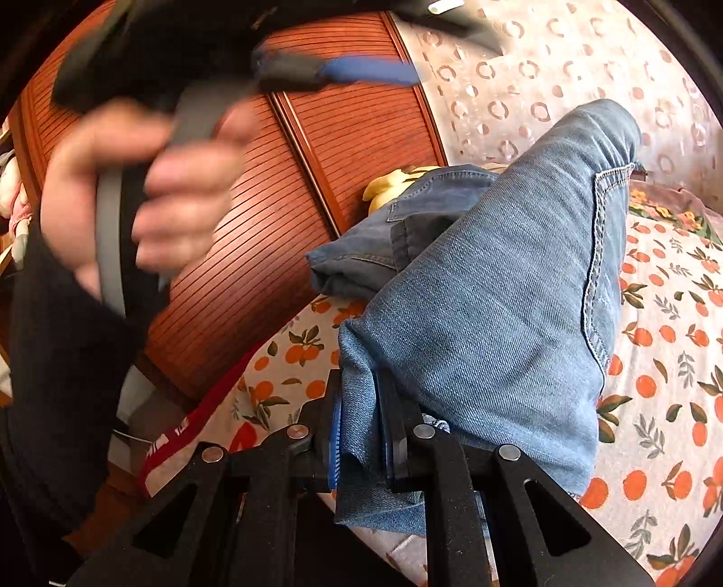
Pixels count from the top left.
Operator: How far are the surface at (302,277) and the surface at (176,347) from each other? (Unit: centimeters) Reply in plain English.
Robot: Between the surface at (302,277) and the surface at (176,347), the distance is 39.3 centimeters.
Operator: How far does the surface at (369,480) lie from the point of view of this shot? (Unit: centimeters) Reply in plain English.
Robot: The surface at (369,480) is at a depth of 9.3 centimeters.
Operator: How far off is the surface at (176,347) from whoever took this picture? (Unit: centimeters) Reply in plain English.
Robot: The surface at (176,347) is at a depth of 58.5 centimeters.
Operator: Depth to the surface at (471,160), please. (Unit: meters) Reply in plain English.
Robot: The surface at (471,160) lies at roughly 1.795 meters from the camera.
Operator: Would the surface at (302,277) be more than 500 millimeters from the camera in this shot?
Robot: Yes
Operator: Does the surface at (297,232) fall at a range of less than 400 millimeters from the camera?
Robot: No
